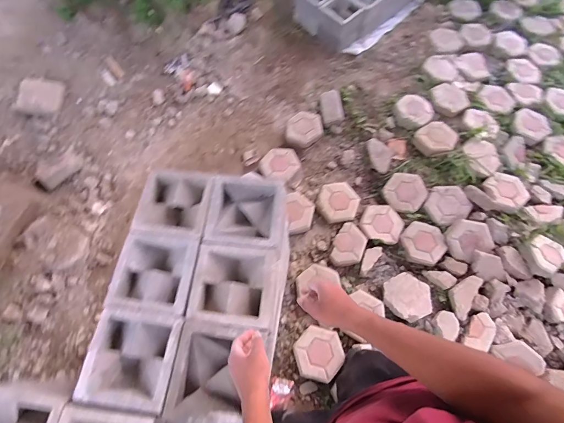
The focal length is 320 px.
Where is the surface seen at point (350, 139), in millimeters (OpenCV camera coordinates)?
(380, -401, 1748)

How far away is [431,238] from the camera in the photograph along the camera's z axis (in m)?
1.496

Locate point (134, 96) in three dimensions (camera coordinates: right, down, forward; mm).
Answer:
(-915, -714, 1953)

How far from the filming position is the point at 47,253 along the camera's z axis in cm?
146.9

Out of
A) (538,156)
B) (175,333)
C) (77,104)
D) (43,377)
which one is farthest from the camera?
(77,104)

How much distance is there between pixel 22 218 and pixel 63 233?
183 millimetres

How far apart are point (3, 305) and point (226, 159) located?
122.0cm

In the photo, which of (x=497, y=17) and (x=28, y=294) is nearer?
(x=28, y=294)

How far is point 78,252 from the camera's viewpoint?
1.509 metres

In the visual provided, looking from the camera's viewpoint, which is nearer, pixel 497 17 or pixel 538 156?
pixel 538 156

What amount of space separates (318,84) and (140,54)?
1.168 m

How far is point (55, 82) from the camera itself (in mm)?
1899

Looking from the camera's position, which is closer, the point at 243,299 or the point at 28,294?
the point at 243,299

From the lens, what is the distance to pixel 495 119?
177.4cm

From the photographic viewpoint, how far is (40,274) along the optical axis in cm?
144.2

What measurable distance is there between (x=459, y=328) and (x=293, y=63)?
66.10 inches

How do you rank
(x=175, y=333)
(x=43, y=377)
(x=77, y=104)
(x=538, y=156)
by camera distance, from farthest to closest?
(x=77, y=104)
(x=538, y=156)
(x=43, y=377)
(x=175, y=333)

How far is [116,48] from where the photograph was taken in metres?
2.017

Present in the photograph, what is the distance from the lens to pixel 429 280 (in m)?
1.463

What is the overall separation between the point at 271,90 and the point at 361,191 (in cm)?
89.7

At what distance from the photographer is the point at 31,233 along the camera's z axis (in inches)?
57.90

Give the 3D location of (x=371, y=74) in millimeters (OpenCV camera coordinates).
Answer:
(534, -820, 1885)

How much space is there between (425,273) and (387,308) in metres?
0.254
